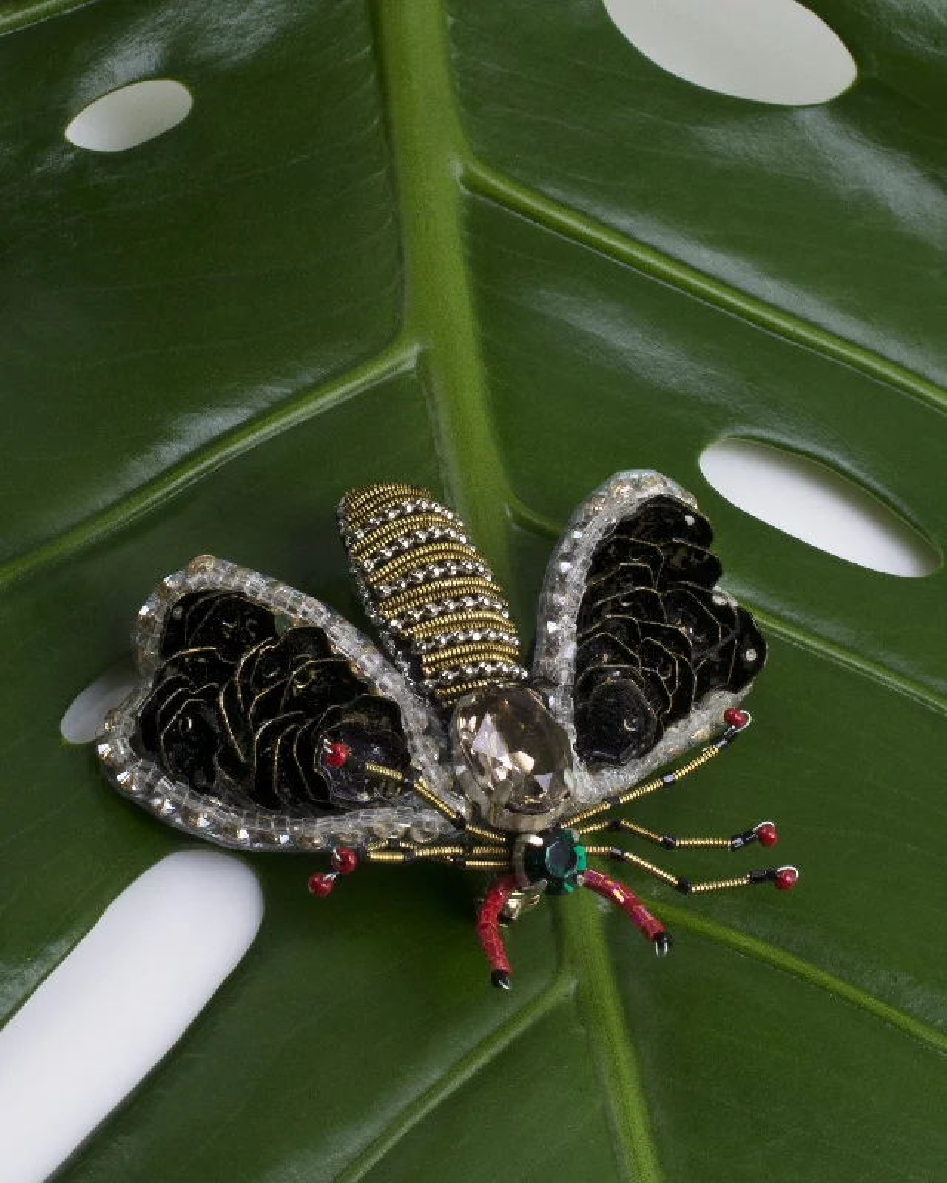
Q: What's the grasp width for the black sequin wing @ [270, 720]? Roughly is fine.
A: roughly 1 inch
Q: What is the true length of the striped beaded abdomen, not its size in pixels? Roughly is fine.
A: 1 inch or so.
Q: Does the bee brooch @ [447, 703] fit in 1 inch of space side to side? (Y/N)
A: N.
